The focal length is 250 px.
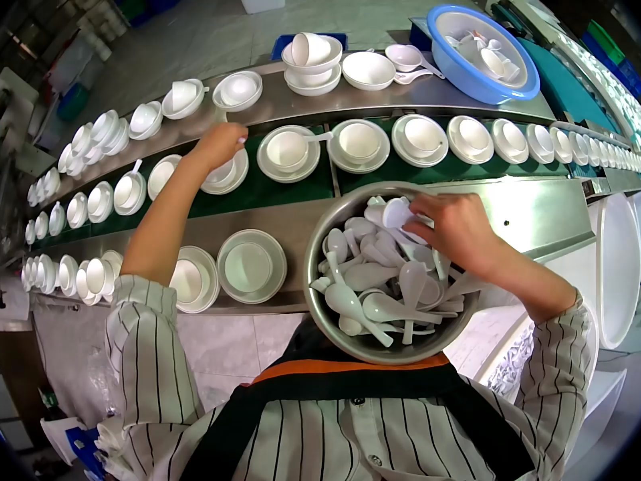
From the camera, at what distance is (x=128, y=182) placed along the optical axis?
436 mm

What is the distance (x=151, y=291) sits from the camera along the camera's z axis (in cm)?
22.6

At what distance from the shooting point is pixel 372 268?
33.2 centimetres

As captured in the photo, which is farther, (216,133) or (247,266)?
(247,266)

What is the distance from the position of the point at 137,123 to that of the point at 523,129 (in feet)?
3.20

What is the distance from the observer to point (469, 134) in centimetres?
44.3

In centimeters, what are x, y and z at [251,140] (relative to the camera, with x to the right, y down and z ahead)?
(-15.5, -22.2, 50.5)

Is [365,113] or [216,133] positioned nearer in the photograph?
[216,133]

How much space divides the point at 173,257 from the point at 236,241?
0.11 meters

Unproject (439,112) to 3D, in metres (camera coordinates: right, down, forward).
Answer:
(0.281, -0.293, 0.470)

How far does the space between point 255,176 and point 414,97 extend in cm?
41.7

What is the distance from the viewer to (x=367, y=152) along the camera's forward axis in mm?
482

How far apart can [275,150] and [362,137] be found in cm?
17.7

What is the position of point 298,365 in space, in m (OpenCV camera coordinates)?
(-0.026, 0.148, 0.263)

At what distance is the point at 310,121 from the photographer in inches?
19.96

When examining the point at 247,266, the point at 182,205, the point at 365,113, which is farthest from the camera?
the point at 365,113

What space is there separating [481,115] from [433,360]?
0.56 metres

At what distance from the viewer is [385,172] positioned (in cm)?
46.7

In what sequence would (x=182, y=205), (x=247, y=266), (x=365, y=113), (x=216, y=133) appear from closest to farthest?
1. (x=182, y=205)
2. (x=216, y=133)
3. (x=247, y=266)
4. (x=365, y=113)

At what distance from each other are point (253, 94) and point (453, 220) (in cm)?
44.9

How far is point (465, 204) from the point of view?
0.23 meters

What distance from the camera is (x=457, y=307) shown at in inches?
11.49
